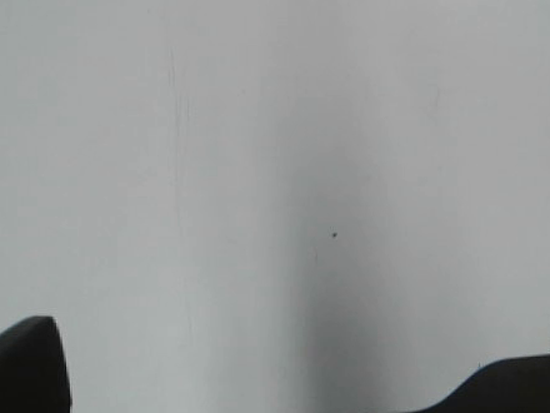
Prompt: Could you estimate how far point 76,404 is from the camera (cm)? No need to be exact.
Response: Somewhere near 36 cm.

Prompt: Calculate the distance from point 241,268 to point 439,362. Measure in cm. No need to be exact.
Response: The distance is about 13 cm.

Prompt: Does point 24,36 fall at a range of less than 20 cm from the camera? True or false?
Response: False

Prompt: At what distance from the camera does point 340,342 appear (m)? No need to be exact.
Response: Approximately 0.36 m.

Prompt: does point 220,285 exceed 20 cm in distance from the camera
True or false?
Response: True

